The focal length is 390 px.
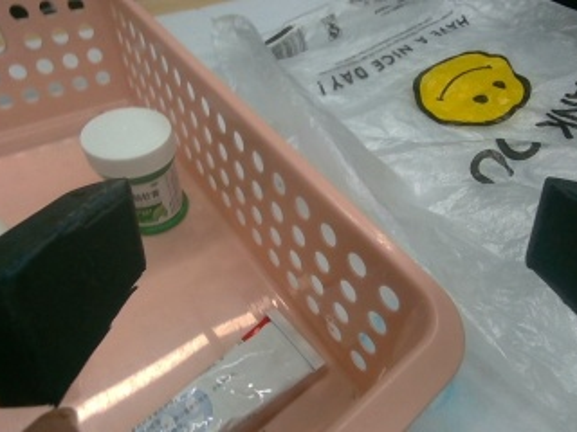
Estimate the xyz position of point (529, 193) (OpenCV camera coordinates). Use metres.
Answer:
(0.160, -0.015, 0.248)

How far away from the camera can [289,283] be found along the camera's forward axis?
18.2cm

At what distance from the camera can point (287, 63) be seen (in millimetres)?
341

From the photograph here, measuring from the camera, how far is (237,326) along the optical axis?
0.18 meters

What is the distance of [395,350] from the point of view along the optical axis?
0.412 feet

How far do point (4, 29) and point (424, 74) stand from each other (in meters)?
0.30

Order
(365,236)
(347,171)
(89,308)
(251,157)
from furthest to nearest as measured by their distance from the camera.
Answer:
(347,171) → (251,157) → (365,236) → (89,308)

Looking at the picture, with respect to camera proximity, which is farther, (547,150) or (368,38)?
(368,38)

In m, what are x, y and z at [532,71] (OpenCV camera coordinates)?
(0.231, -0.138, 0.353)

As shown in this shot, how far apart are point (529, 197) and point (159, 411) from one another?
244 millimetres

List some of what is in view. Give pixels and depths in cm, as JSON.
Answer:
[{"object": "tube", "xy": [231, 382], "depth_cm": 15.6}, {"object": "white-lidded jar", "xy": [132, 162], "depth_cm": 18.0}]

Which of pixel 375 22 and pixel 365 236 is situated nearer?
pixel 365 236

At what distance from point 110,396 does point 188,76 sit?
5.65 inches

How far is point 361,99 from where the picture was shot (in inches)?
12.28

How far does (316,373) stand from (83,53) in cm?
24.6

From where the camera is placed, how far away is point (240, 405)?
0.494 ft

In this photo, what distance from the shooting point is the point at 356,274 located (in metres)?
0.13

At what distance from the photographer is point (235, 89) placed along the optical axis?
0.32m
